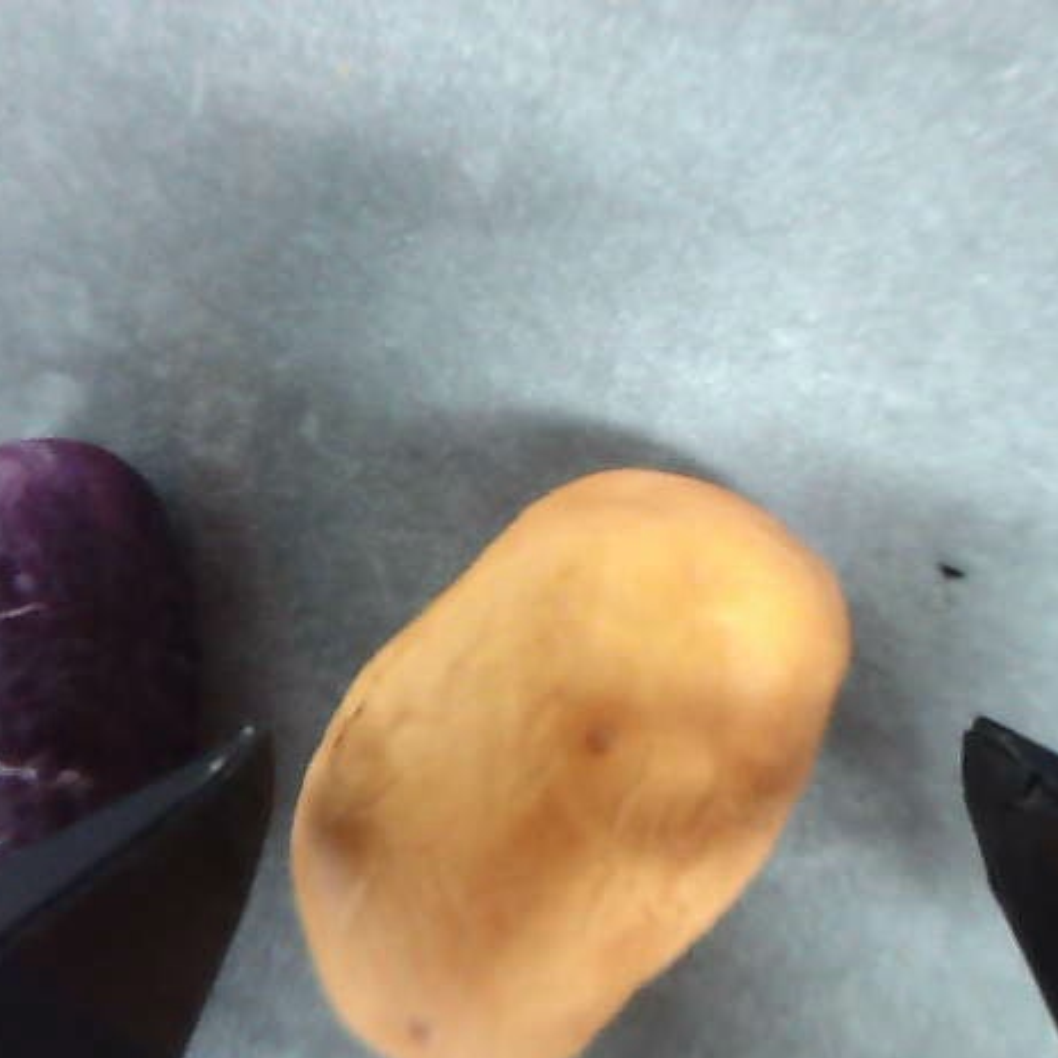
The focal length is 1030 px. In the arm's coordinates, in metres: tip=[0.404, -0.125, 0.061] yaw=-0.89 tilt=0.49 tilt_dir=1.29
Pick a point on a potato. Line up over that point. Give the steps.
Potato: pixel (571, 764)
Where the gripper would land: (621, 758)
Gap right in the picture: about -0.003 m
Gap up in the picture: about 0.001 m
Picture right, in the arm's axes = (cos(yaw), sin(yaw)) = (cos(-0.89), sin(-0.89)) = (0.629, -0.777)
Picture up, in the arm's axes = (-sin(yaw), cos(yaw)) = (0.777, 0.629)
Move = gap right * picture right + gap up * picture up = -0.003 * (0.629, -0.777) + 0.001 * (0.777, 0.629) = (-0.001, 0.003) m
Target = tip + move = (0.404, -0.125) + (-0.001, 0.003) = (0.403, -0.122) m
Length of the move = sqrt((-0.001)^2 + 0.003^2) = 0.003 m
Lined up already (within 0.02 m)? 0.003 < 0.02, so yes
